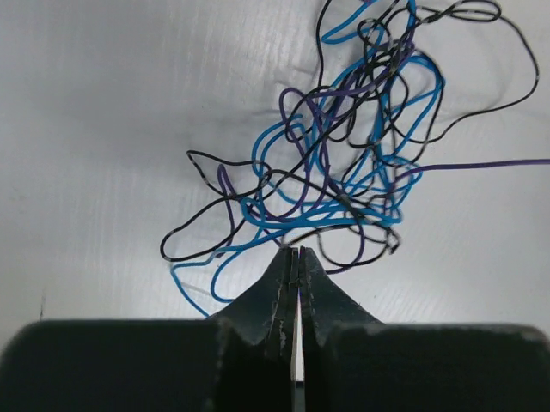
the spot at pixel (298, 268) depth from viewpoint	117 mm.
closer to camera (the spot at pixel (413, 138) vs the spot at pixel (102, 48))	The spot at pixel (102, 48).
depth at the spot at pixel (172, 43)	150 mm.
